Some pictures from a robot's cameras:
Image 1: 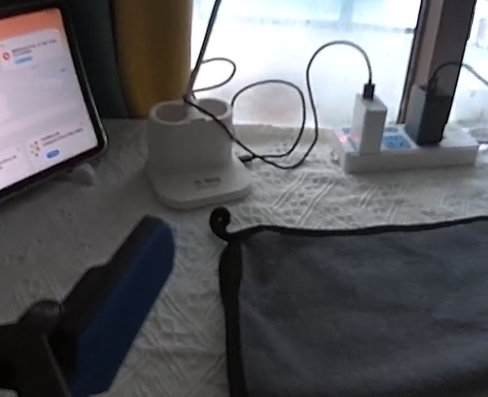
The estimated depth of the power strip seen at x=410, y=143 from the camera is 49.2 cm.
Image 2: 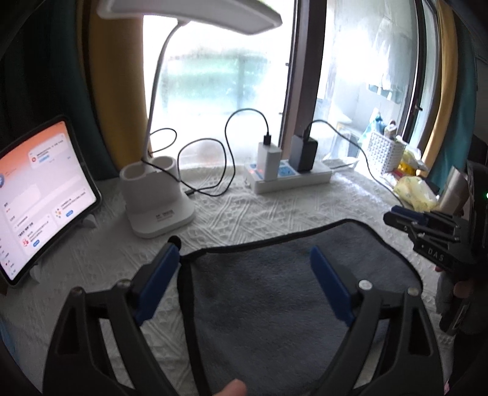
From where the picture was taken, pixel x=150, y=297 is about 7.0 cm away.
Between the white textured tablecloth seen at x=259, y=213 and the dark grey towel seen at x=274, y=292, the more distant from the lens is the white textured tablecloth.
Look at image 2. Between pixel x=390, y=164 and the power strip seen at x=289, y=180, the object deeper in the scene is pixel x=390, y=164.
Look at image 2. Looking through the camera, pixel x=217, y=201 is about 31.0 cm away.
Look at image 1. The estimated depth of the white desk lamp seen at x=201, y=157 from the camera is 44.5 cm.
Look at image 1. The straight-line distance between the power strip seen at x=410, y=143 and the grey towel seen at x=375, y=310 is 26.0 cm.
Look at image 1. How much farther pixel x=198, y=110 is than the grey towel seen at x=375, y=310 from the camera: 12.5 cm.
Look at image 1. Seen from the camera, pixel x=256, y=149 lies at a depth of 51.9 cm.
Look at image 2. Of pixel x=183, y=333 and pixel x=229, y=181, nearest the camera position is pixel x=183, y=333.
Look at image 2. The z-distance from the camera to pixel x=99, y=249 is 19.8 cm.
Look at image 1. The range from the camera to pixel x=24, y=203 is 40.0 cm.
